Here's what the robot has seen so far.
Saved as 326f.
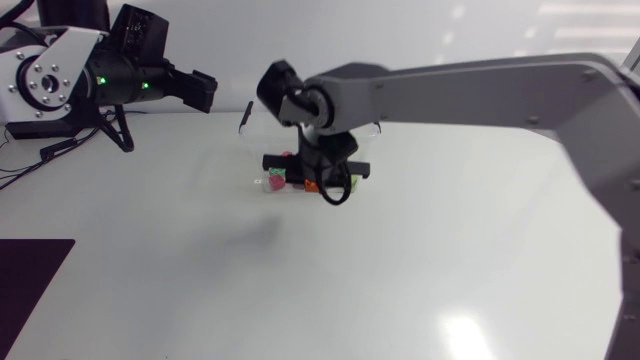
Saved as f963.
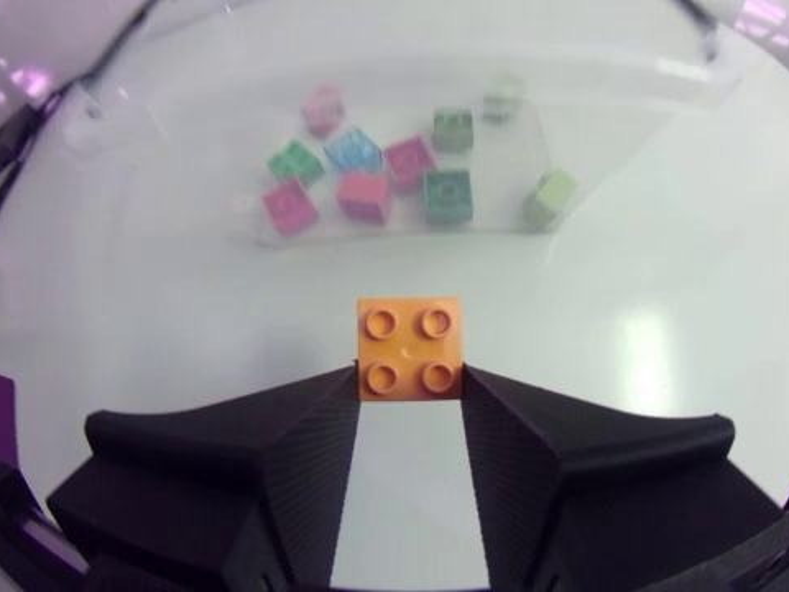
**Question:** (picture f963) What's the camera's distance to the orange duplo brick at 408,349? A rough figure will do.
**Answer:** 103 millimeters

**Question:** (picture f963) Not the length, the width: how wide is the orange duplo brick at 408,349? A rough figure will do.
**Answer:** 29 millimeters

